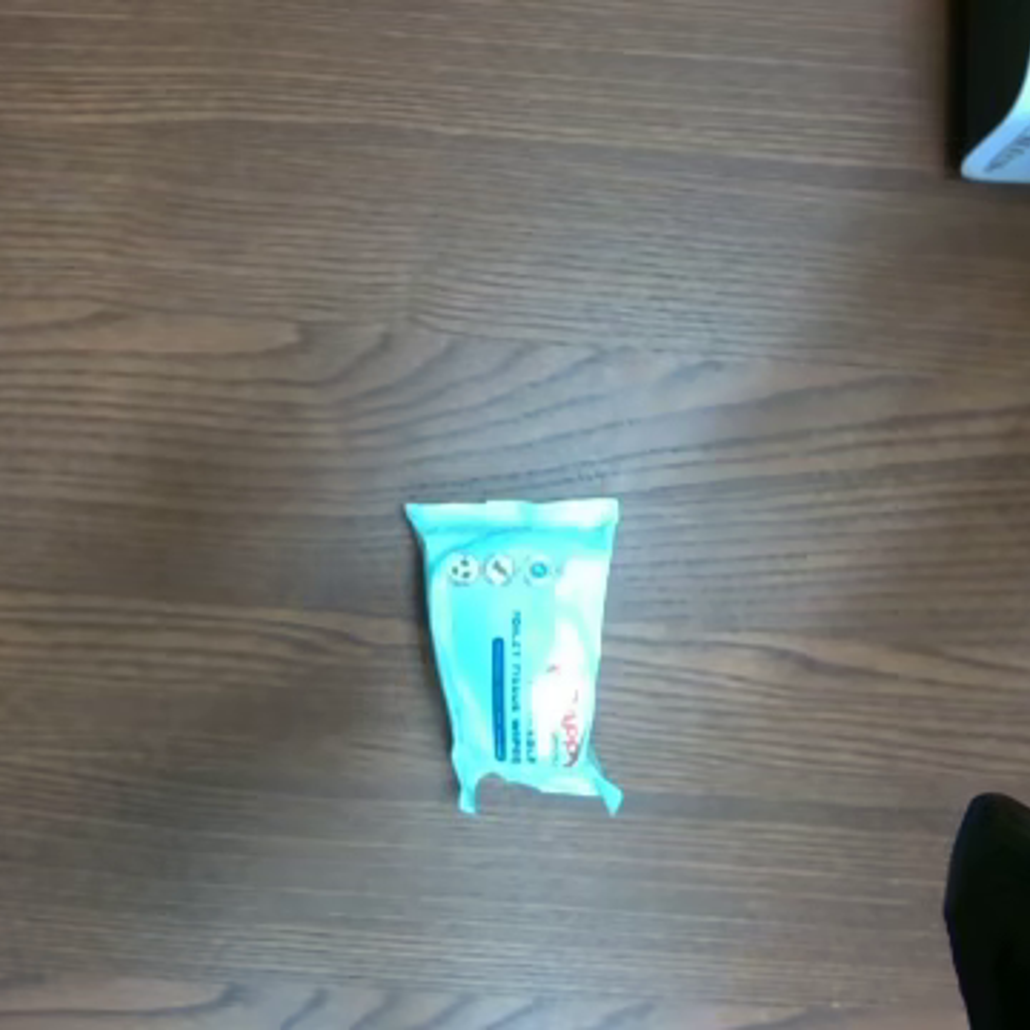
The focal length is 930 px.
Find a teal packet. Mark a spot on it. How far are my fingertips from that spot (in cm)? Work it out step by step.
Where the fingertips would meet: pixel (436, 848), depth ≈ 9.5 cm
Teal packet: pixel (513, 556), depth ≈ 37.7 cm
Ahead = object depth - fingertip depth = 37.7 - 9.5 = 28.2 cm
Right of the fingertips ≈ 2.8 cm
Down from the fingertips ≈ -1.9 cm
Straight-line distance = √(ahead² + right² + down²) = √(28.2² + 2.8² + (-1.9)²) = 28.4 cm
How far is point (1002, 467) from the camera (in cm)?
41.4
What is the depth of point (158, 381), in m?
0.399
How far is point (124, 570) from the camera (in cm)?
39.7
